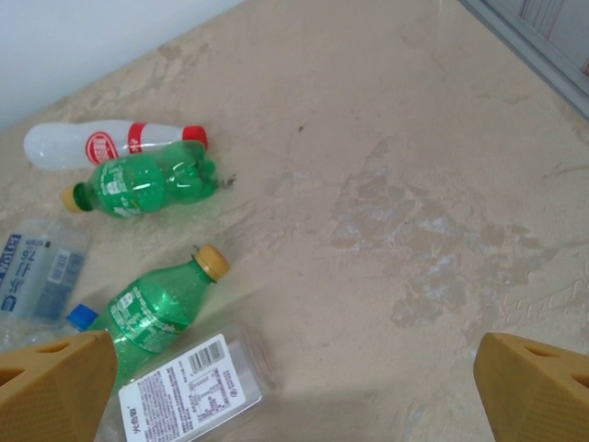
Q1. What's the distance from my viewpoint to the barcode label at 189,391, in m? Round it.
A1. 0.26 metres.

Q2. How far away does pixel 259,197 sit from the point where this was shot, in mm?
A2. 361 millimetres.

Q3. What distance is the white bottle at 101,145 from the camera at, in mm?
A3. 385 millimetres.

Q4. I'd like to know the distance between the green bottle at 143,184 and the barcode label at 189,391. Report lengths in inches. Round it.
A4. 7 inches.

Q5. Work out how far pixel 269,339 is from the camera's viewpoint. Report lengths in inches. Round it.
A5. 12 inches.

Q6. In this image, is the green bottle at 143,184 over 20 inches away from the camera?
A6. No.

